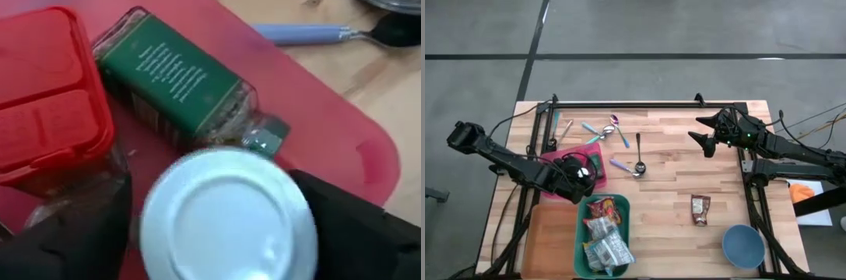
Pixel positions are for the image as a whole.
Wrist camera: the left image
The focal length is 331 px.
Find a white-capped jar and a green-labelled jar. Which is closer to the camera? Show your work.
White-capped jar: pixel (227, 230), depth: about 8.0 cm
Green-labelled jar: pixel (176, 77), depth: about 16.3 cm
Depths: 8.0 < 16.3
Closer to the camera: white-capped jar
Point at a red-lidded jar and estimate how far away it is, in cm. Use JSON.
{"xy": [35, 92], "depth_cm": 11.4}
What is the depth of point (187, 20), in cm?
17.5
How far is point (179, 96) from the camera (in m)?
0.16
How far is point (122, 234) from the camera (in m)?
0.09
